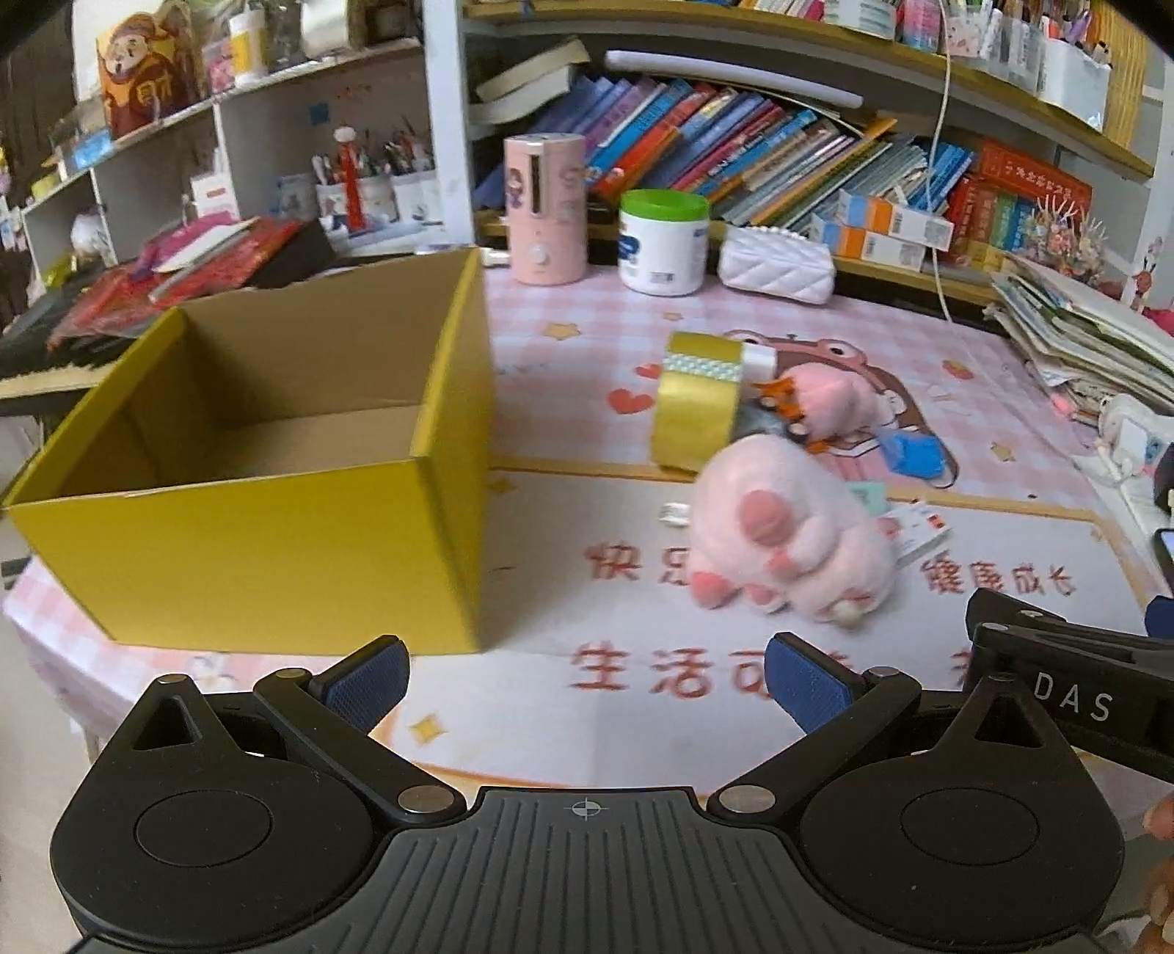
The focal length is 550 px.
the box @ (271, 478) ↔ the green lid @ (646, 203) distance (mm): 462
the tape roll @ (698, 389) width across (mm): 43
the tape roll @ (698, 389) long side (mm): 81
